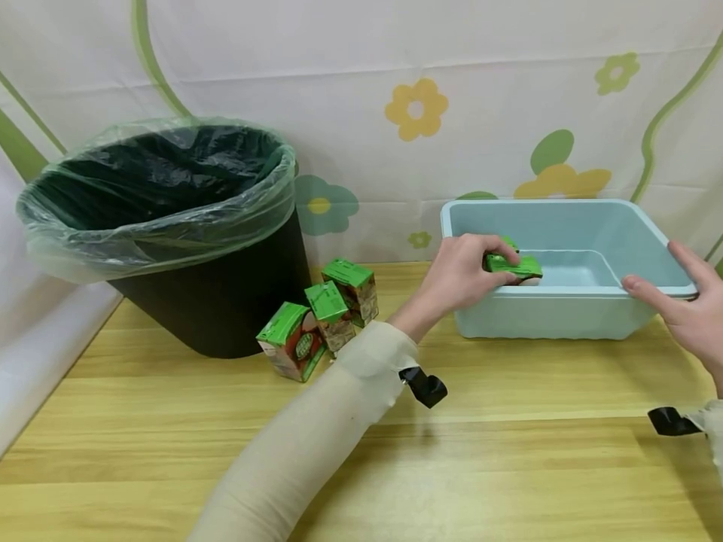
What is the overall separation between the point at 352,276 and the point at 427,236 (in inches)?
7.81

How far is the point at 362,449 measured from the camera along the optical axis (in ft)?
1.358

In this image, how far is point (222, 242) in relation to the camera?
359 millimetres

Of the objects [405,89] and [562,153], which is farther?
[562,153]

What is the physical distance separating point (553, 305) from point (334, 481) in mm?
343

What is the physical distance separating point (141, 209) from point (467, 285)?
0.472 metres

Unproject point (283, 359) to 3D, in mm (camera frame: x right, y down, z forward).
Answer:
(-97, 124, 453)

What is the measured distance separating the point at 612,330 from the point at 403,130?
0.421m

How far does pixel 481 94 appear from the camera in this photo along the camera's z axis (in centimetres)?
41.7

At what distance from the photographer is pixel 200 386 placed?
1.652ft

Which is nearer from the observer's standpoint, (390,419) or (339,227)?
(390,419)

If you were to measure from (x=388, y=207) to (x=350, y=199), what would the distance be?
0.209ft

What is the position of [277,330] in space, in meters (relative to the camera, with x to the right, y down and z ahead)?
(-0.097, 0.077, 0.421)

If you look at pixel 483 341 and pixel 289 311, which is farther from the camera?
pixel 483 341

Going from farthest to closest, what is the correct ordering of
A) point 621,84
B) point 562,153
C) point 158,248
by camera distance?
point 562,153 → point 621,84 → point 158,248

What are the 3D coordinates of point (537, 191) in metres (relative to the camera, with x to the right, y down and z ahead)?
(0.274, -0.137, 0.520)

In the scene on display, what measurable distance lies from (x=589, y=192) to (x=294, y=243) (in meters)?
0.457

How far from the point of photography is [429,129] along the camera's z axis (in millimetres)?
460

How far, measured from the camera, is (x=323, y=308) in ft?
1.446

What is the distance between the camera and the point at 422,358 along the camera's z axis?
491 mm

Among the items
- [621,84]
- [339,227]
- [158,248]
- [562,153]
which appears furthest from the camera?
[339,227]

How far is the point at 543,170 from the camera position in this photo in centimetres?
49.1

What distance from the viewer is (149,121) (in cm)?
47.3
